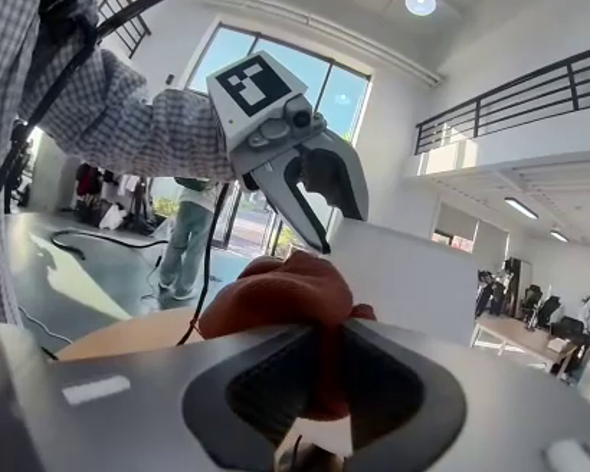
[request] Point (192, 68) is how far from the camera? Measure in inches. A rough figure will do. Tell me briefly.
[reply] The depth of point (192, 68) is 125 in.
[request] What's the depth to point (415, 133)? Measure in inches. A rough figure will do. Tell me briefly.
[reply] The distance between the lens and point (415, 133) is 141 in.
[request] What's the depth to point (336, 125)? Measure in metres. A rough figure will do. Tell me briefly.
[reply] From the lens, point (336, 125) is about 3.76 m away.
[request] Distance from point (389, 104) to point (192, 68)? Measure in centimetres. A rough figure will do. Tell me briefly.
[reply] The distance separating point (192, 68) and point (389, 104) is roughly 380 cm.
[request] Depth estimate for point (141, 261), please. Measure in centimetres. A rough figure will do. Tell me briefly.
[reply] Along the camera's viewing axis, point (141, 261) is 235 cm out.
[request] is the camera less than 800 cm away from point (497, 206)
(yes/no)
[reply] yes
